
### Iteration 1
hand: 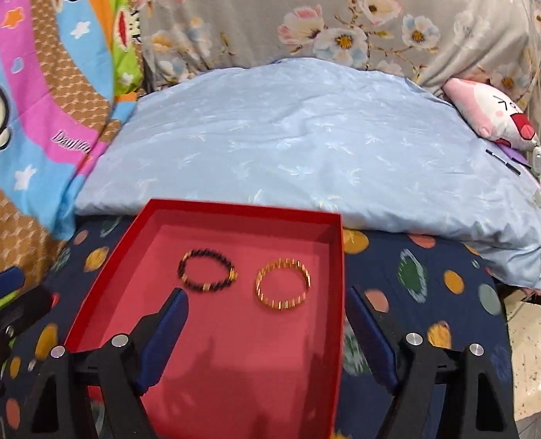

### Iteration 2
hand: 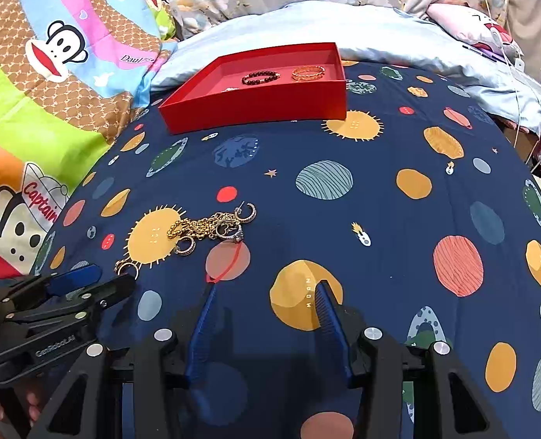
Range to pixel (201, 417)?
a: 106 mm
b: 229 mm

a

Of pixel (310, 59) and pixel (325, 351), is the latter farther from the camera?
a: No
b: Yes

a

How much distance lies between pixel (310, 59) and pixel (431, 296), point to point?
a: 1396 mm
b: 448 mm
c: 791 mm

b

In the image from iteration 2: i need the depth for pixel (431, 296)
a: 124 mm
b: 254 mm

a

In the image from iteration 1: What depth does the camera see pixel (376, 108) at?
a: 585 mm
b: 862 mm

a

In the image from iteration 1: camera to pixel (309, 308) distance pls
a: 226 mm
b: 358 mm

a

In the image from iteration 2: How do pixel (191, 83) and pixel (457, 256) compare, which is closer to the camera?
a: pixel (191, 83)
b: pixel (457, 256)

b

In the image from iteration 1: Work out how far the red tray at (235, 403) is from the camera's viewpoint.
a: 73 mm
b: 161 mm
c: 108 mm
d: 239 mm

b

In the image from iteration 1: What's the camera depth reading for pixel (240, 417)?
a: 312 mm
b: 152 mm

b

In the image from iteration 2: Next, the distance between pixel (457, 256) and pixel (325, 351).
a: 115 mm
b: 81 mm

a

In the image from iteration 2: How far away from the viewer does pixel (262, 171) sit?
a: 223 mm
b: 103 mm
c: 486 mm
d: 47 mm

a

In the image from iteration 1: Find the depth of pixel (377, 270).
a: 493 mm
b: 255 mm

b

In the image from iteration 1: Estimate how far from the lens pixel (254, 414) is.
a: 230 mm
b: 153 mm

b

